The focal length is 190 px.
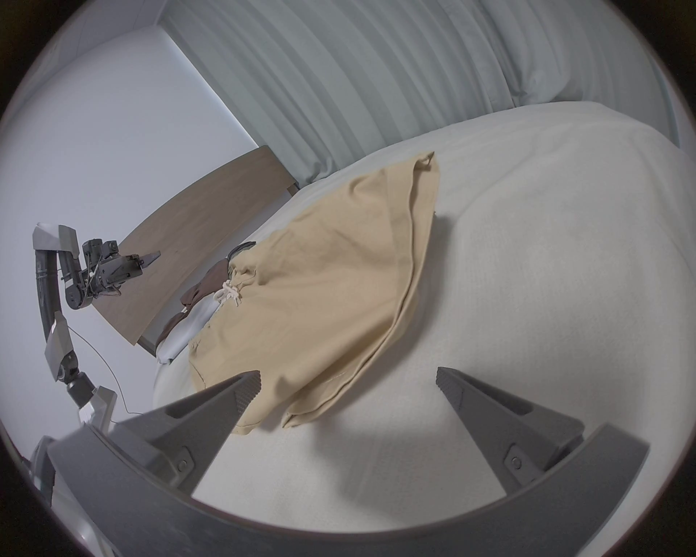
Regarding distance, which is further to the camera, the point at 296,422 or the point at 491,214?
the point at 491,214

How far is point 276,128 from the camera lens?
1.033 metres

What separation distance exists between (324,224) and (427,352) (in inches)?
5.60

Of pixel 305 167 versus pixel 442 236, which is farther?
pixel 305 167

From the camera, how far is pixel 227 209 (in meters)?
0.985

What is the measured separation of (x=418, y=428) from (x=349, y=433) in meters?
0.040

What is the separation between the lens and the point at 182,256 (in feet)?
2.594

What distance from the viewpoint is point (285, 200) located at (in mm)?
1312

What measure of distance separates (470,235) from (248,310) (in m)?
0.299

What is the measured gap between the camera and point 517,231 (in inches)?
4.45

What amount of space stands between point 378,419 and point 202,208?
1.259 meters

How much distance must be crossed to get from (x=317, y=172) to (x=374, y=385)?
56.02 inches

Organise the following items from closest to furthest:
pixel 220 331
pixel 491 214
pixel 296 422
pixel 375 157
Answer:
pixel 296 422
pixel 491 214
pixel 220 331
pixel 375 157

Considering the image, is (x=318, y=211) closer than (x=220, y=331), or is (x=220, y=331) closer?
(x=318, y=211)

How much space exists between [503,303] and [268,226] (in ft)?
3.014

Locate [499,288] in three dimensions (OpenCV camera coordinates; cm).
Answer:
(9.4, 0.5, 9.7)

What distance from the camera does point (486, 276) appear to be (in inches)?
4.26

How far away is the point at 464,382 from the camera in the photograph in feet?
0.209

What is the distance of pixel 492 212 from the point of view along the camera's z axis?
14.2 centimetres

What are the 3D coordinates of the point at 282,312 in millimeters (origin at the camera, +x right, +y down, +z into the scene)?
(-75, 37, 209)

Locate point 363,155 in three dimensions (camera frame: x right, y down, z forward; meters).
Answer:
(0.096, -0.769, 1.040)

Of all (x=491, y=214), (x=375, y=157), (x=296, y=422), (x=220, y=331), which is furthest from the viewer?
(x=375, y=157)

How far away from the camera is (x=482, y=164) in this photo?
229 millimetres
